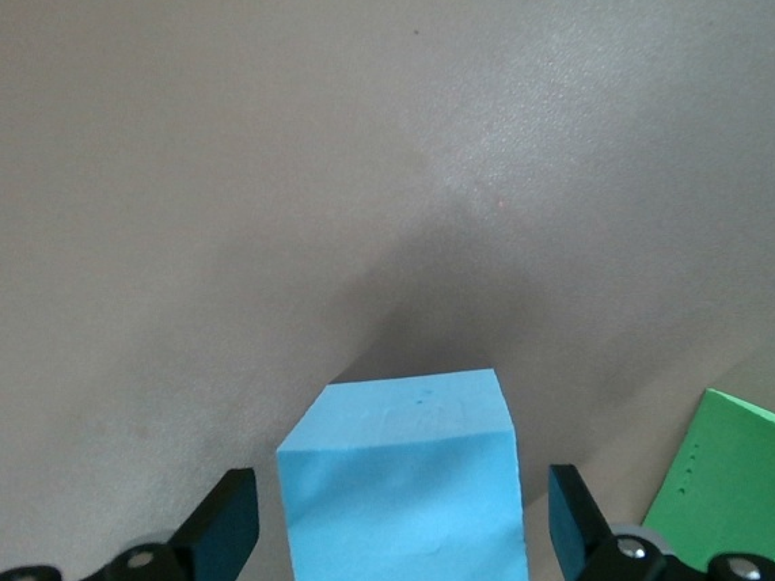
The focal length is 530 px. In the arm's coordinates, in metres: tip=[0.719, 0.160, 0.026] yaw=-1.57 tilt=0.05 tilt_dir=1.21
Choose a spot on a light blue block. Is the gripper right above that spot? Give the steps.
Light blue block: at (399, 469)
Where the gripper would land: (402, 478)
Error right in the image ≈ 0.002 m
Error up in the image ≈ 0.017 m
Image right, in the arm's axes = (cos(yaw), sin(yaw)) = (cos(-1.57), sin(-1.57)) = (0.001, -1.000)
Image up, in the arm's axes = (-sin(yaw), cos(yaw)) = (1.000, 0.001)
Move = error right * image right + error up * image up = 0.002 * (0.001, -1.000) + 0.017 * (1.000, 0.001) = (0.017, -0.002) m
Target = tip + move = (0.719, 0.160) + (0.017, -0.002) = (0.736, 0.158) m
Distance to move = sqrt(0.017^2 + (-0.002)^2) = 0.017 m
Lined up (within 0.02 m)? 0.017 < 0.02, so yes
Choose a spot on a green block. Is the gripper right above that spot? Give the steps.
Green block: at (758, 482)
Where the gripper would land: (402, 478)
Error right in the image ≈ 0.104 m
Error up in the image ≈ 0.004 m
Image right, in the arm's axes = (cos(yaw), sin(yaw)) = (cos(-1.57), sin(-1.57)) = (0.001, -1.000)
Image up, in the arm's axes = (-sin(yaw), cos(yaw)) = (1.000, 0.001)
Move = error right * image right + error up * image up = 0.104 * (0.001, -1.000) + 0.004 * (1.000, 0.001) = (0.004, -0.104) m
Target = tip + move = (0.719, 0.160) + (0.004, -0.104) = (0.723, 0.056) m
Distance to move = sqrt(0.004^2 + (-0.104)^2) = 0.104 m
Lined up (within 0.02 m)? 0.104 >= 0.02, so no
